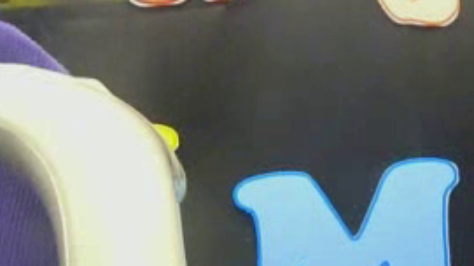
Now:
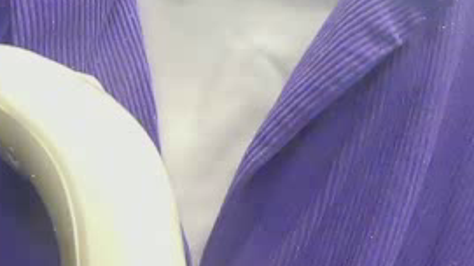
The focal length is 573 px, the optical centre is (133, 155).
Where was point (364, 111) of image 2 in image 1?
out of view
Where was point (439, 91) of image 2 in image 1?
out of view
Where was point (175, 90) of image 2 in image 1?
out of view
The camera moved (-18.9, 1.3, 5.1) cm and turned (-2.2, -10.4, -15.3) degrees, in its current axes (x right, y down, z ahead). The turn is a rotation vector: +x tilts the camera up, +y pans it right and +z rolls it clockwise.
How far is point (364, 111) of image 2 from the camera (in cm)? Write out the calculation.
Match in image 1: out of view, so can't triangulate
Depth ≈ 26.0 cm
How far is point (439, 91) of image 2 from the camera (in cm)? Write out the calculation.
Match in image 1: out of view, so can't triangulate
Depth ≈ 25.1 cm
